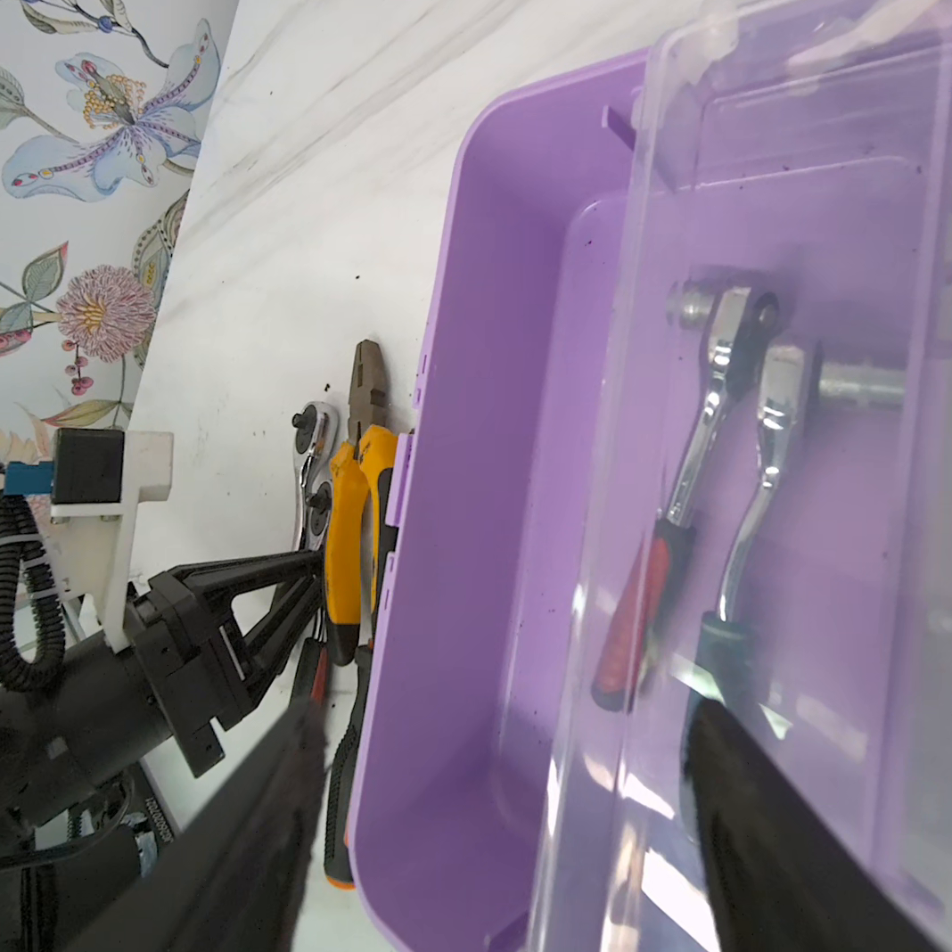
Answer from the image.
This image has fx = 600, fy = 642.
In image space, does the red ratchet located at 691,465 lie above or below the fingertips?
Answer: above
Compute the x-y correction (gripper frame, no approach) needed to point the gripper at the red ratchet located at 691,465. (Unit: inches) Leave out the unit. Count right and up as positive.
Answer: [2.7, -1.0]
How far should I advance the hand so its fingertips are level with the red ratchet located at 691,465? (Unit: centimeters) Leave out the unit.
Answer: 11.2
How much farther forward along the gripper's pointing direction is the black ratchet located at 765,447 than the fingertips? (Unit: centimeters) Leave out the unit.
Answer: 10.0
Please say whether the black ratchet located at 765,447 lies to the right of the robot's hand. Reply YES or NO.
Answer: YES
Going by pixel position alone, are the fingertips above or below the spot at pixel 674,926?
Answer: above
